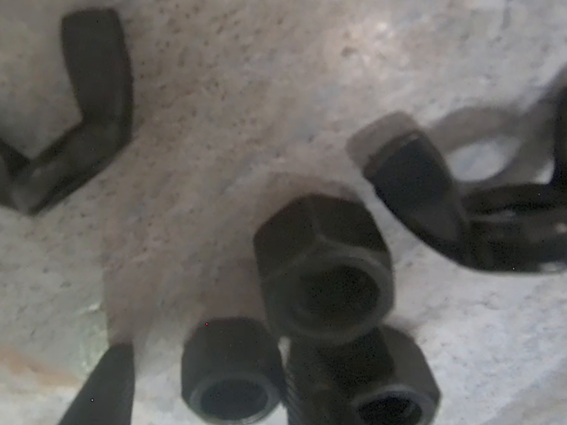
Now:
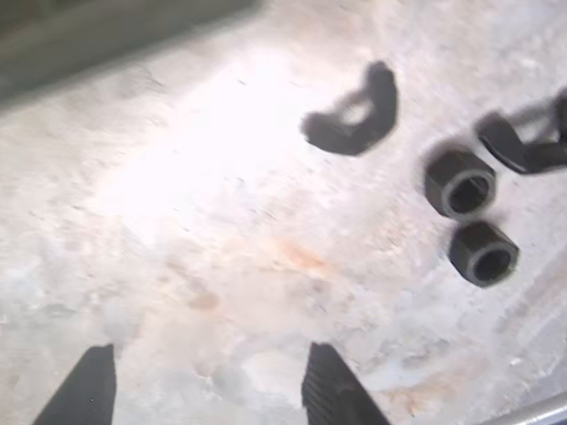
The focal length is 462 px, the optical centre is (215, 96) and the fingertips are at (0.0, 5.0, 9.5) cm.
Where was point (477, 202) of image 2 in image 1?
[357, 311]
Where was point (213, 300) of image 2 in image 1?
out of view
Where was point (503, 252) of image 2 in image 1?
[404, 401]
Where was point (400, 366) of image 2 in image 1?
out of view
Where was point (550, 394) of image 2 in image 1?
out of view
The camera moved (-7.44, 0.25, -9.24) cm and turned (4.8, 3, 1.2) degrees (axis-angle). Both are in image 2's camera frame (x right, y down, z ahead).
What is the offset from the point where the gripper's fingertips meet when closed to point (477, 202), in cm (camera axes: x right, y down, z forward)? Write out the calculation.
Same point in image 1: (357, 311)
Lens distortion: small
Corrected for the turn = (357, 311) rotated by (-4.8, -3, -1.2) degrees = (341, 353)
Disparity in y = 353 - 202 = 151 px
Pixels from centre = 353 - 96 = 257 px
Depth = (focal length · move down - pixels from centre · move ahead) / disparity = (462 · 0.25 - 257 · (-9.24)) / 151 = (115.5 - (-2374.68)) / 151 = 2490.18 / 151 = 16.5 cm
Right of the camera ≈ 9.4 cm
Down from the camera ≈ 3.6 cm
From the fingertips = (right, down, depth) - fingertips = (9.4, 3.6, 16.5) - (0.0, 5.0, 9.5) = (9.4, -1.4, 7.0) cm
Between the fingers? no
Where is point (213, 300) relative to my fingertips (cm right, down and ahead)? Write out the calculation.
Same point in image 1: out of view, so can't triangulate
Depth by eye ≈ 18.5 cm
Right of the camera ≈ -0.1 cm
Down from the camera ≈ 7.6 cm
From the fingertips = (right, down, depth) - fingertips = (-0.1, 7.6, 18.5) - (0.0, 5.0, 9.5) = (-0.1, 2.6, 9.0) cm
Between the fingers? no
